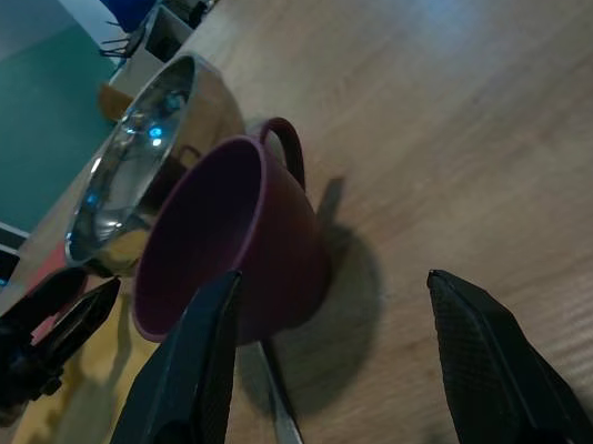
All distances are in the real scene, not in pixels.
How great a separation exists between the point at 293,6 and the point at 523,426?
0.433 metres

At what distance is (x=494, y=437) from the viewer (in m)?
0.074

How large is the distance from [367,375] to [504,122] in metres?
0.120

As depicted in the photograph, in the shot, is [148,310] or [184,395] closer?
[184,395]

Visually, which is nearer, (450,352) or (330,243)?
(450,352)

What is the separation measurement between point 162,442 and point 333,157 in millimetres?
221

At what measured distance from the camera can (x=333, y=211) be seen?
9.70 inches

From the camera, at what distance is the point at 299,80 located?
1.130 feet

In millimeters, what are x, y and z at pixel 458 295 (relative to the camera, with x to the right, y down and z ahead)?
(33, 15, 93)

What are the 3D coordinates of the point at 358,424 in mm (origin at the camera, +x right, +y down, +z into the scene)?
(24, 80, 177)

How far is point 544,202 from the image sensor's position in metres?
0.162

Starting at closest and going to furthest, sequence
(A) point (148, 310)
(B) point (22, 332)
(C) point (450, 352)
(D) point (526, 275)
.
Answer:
1. (C) point (450, 352)
2. (D) point (526, 275)
3. (A) point (148, 310)
4. (B) point (22, 332)

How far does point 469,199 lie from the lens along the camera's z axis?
0.186 meters

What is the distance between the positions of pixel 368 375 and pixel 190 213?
124 millimetres

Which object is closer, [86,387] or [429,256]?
[429,256]

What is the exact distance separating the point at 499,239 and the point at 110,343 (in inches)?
13.31

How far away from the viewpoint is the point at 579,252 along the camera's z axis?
0.480 ft

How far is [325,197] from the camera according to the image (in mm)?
257

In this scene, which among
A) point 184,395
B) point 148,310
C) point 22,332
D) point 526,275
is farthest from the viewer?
point 22,332

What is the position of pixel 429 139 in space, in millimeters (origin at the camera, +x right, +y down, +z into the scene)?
(64, -40, 218)

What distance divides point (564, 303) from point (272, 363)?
0.136m

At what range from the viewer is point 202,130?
255mm

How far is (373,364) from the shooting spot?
0.604ft
